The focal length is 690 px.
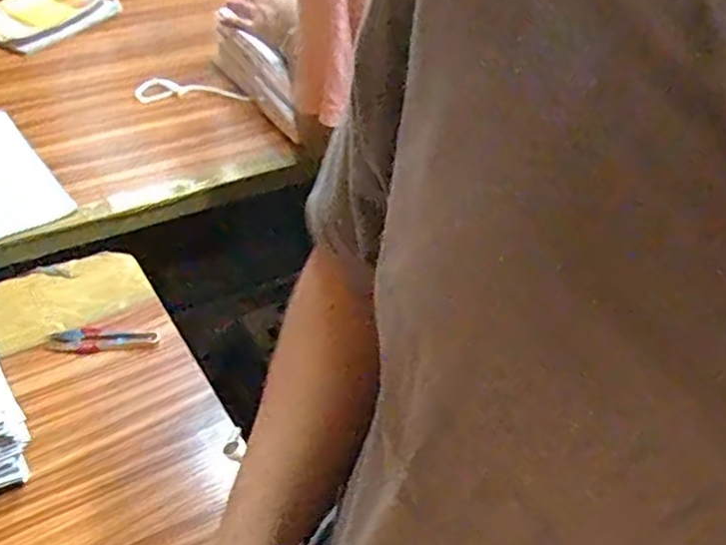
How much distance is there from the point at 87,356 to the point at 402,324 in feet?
1.438

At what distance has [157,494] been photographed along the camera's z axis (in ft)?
1.716

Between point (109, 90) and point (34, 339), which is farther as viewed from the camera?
point (109, 90)

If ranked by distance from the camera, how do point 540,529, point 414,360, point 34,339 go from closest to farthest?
point 540,529
point 414,360
point 34,339

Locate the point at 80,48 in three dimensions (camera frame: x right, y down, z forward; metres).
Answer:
(-0.423, -0.333, 1.026)

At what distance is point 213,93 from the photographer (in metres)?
0.978

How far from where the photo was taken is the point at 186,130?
0.904 metres

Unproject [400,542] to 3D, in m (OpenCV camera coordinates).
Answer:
(0.015, 0.111, 0.280)

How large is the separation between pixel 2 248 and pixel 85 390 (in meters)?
0.220

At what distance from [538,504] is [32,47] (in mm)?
1035

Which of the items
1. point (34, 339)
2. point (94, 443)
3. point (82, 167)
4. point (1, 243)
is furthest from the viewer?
point (82, 167)

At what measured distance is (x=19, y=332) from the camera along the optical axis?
614mm

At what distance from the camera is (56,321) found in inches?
24.99

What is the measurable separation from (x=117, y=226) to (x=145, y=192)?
0.055 meters

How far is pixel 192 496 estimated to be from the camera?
0.526m

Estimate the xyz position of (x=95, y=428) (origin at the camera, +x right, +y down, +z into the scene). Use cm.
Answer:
(-22.5, 13.1, 55.7)

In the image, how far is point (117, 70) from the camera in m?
1.002

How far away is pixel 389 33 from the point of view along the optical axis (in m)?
0.291

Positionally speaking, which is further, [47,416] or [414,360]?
[47,416]

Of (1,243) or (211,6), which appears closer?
(1,243)

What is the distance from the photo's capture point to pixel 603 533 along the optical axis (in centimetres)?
19.9

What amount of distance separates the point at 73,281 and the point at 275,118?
37.5 centimetres

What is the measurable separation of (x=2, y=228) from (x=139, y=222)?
1.329 feet
